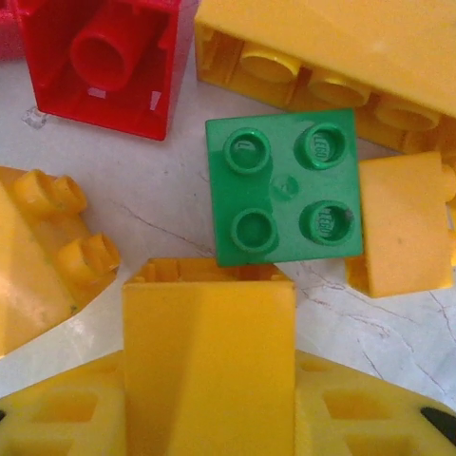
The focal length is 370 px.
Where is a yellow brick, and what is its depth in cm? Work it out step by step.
Position in the image: (209, 330)
Opposite edges: (125, 357), (293, 357)
Apparent size = 293 − 125 = 168 px
Real size ≈ 3.0 cm
Depth = focal length × real size ÷ apparent size = 370 × 3.0 ÷ 168 = 6.6 cm
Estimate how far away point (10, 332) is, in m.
0.068
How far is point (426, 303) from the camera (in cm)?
10.0
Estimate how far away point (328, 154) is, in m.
0.077
